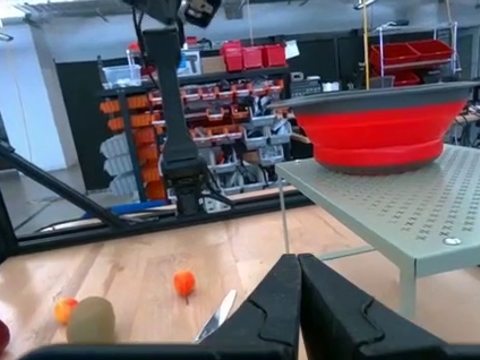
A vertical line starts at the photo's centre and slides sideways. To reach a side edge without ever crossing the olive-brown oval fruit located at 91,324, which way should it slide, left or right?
right
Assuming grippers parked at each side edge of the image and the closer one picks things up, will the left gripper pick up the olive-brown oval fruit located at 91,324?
yes
